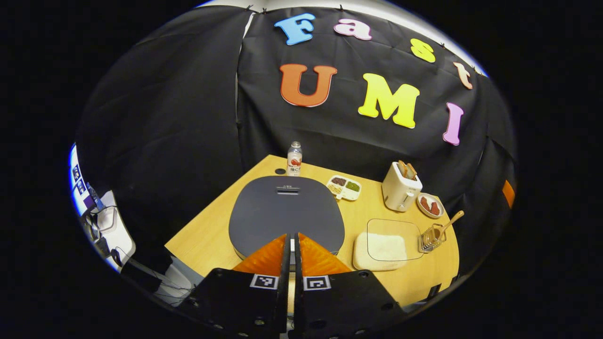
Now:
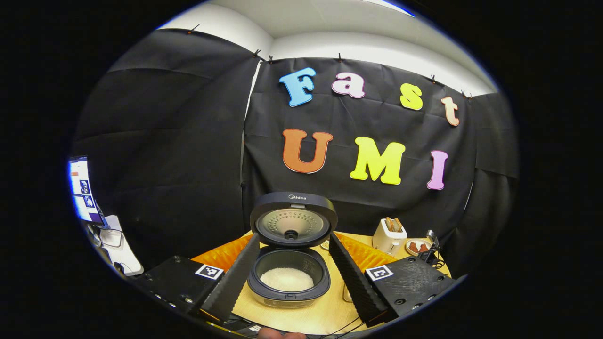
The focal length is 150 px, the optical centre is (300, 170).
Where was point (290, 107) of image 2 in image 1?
[288, 45]
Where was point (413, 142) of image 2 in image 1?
[428, 89]
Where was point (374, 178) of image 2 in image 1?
[385, 116]
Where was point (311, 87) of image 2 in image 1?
[310, 29]
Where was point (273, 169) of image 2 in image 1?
[271, 105]
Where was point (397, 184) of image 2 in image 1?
[411, 128]
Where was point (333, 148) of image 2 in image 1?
[338, 82]
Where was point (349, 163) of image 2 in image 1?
[357, 98]
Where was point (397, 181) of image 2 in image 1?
[411, 125]
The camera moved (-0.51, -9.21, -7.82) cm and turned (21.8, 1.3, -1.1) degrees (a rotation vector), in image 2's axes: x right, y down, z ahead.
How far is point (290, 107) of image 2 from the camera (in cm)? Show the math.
Match in image 1: (288, 45)
Lens distortion: too large to triangulate
Depth by eye ≈ 93.8 cm
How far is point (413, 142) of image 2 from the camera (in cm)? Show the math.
Match in image 1: (428, 89)
Lens distortion: too large to triangulate
Depth by eye ≈ 75.0 cm
